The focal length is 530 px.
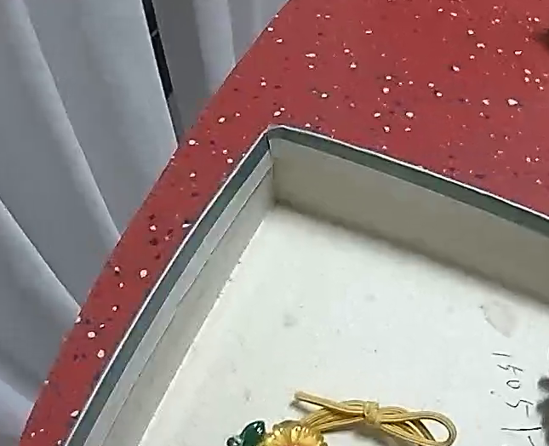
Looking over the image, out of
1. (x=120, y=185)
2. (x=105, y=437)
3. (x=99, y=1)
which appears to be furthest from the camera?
(x=120, y=185)

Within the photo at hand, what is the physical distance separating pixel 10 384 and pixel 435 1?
421 mm

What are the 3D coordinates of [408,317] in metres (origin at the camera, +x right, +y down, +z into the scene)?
(0.043, 0.029, 0.160)

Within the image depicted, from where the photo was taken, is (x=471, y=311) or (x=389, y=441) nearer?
(x=389, y=441)

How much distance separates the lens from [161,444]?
0.14 meters

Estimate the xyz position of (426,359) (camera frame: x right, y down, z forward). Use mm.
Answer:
(46, 41, 151)

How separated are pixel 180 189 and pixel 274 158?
0.154 ft

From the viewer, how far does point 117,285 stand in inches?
7.03

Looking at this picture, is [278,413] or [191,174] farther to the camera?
[191,174]

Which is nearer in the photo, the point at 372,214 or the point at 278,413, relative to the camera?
the point at 278,413

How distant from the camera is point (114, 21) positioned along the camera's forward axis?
1.276ft

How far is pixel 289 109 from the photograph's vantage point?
0.23m

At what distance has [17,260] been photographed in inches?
13.14

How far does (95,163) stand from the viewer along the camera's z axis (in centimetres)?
43.9

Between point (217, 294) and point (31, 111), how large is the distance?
0.24m

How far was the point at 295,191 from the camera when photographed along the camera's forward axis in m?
0.18

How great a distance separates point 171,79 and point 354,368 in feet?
1.79

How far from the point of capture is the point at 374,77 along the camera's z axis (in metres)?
0.24

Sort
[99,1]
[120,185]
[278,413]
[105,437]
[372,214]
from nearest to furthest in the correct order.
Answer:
1. [105,437]
2. [278,413]
3. [372,214]
4. [99,1]
5. [120,185]

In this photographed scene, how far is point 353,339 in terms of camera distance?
0.16m

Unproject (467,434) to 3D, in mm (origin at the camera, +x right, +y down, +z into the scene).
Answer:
(56, 61, 136)

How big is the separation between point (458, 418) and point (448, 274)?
5.0 centimetres

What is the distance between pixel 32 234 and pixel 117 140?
0.12m
